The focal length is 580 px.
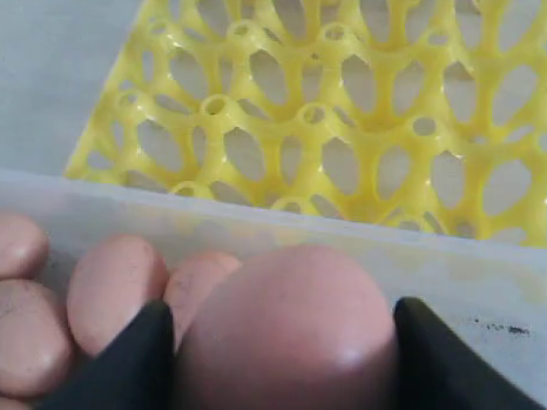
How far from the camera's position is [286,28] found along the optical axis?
0.334 metres

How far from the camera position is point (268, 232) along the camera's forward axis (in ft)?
0.778

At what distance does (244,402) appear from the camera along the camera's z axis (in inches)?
3.71

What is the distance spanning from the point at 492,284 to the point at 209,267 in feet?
0.373

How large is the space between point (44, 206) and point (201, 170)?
0.249ft

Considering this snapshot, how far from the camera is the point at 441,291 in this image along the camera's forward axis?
9.68 inches

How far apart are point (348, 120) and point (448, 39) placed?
61mm

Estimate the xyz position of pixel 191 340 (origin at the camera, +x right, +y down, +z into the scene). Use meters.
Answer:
(-0.015, 0.024, 0.105)

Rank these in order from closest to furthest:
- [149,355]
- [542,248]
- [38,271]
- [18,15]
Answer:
[149,355], [542,248], [38,271], [18,15]

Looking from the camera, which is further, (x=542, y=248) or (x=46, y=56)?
(x=46, y=56)

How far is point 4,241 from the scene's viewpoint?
272 millimetres

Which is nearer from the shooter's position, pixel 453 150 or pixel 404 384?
pixel 404 384

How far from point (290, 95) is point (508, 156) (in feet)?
0.397

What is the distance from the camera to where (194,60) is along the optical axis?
0.342m

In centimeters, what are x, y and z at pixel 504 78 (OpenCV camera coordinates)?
(11.4, -6.2, 28.2)

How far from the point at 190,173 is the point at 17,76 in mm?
169

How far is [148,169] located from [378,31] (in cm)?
15.2

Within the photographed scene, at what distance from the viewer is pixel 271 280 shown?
0.103 meters

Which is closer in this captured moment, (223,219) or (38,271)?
(223,219)

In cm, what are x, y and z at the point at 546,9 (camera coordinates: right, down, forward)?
(13.0, -9.3, 27.3)

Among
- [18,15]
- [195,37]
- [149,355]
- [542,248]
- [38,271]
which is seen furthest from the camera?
[18,15]

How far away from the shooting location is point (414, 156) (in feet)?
0.829

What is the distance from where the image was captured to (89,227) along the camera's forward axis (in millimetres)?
286
